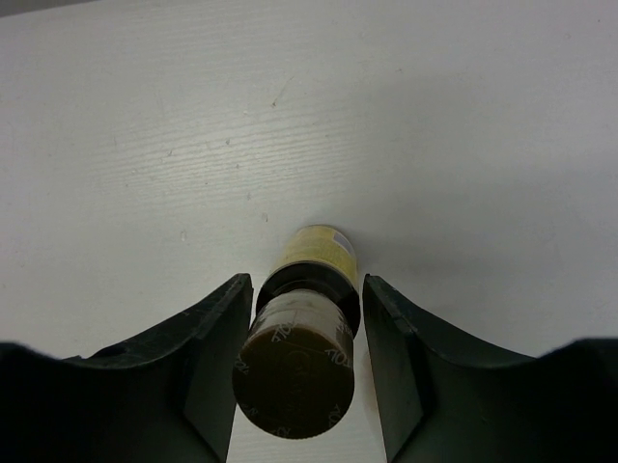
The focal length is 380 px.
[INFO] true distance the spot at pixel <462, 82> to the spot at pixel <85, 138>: 23.0 centimetres
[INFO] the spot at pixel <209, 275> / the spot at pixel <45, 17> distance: 18.6 centimetres
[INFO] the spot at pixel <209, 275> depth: 23.9 centimetres
